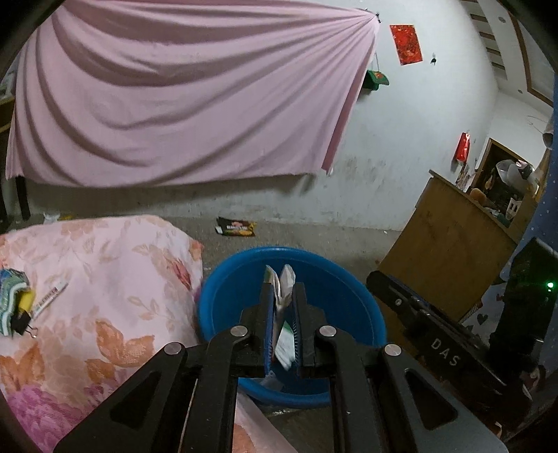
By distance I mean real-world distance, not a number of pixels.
Input: dist the spot at (256, 416) to the spot at (143, 128)? Round it.
Output: 97 cm.
Input: What's the depth to the spot at (107, 269)? Round it.
Output: 20 cm.
Input: What depth would a depth sensor at the camera report for the spot at (304, 147)? Round it.
Output: 101 cm.
Input: Would you say the spot at (256, 416) or the spot at (176, 142) is farther from the camera?
Output: The spot at (176, 142).
Input: The spot at (304, 147) from the spot at (162, 97), distance? Round it.
Output: 72 cm.
Input: Camera-to-spot at (162, 97) range? Round it.
Output: 63 cm.
